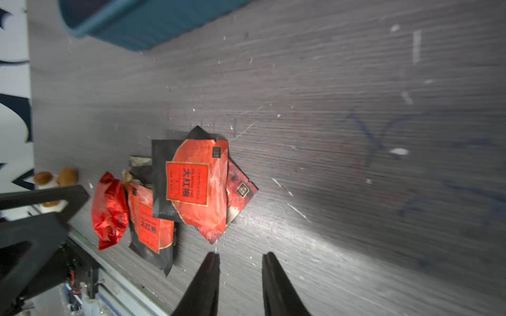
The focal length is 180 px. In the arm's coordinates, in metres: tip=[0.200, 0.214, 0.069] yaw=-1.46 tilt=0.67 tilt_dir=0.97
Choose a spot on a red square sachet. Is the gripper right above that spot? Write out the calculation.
Red square sachet: at (243, 188)
Where the gripper would land: (284, 222)
Gap right in the image ≈ -0.038 m
Gap up in the image ≈ 0.022 m
Image right, in the arm's axes = (cos(yaw), sin(yaw)) = (cos(-1.46), sin(-1.46)) = (0.111, -0.994)
Image up, in the arm's axes = (-sin(yaw), cos(yaw)) = (0.994, 0.111)
Move = gap right × image right + gap up × image up = -0.038 × (0.111, -0.994) + 0.022 × (0.994, 0.111) = (0.018, 0.040) m
Goal = tip + move = (0.200, 0.214) + (0.018, 0.040) = (0.218, 0.254) m
Length of the move = √(0.018² + 0.040²) = 0.044 m
Lined up (within 0.02 m)? 0.044 ≥ 0.02, so no
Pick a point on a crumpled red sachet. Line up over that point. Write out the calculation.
Crumpled red sachet: at (110, 211)
Where the gripper would land: (284, 222)
Gap right in the image ≈ -0.210 m
Gap up in the image ≈ -0.018 m (measured parallel to the ground, though from here the point appears above the landing spot)
Image right, in the arm's axes = (cos(yaw), sin(yaw)) = (cos(-1.46), sin(-1.46)) = (0.111, -0.994)
Image up, in the arm's axes = (-sin(yaw), cos(yaw)) = (0.994, 0.111)
Move = gap right × image right + gap up × image up = -0.210 × (0.111, -0.994) + (-0.018) × (0.994, 0.111) = (-0.041, 0.207) m
Goal = tip + move = (0.200, 0.214) + (-0.041, 0.207) = (0.159, 0.421) m
Length of the move = √((-0.041)² + 0.207²) = 0.211 m
Already lined up (within 0.02 m)? 0.211 ≥ 0.02, so no
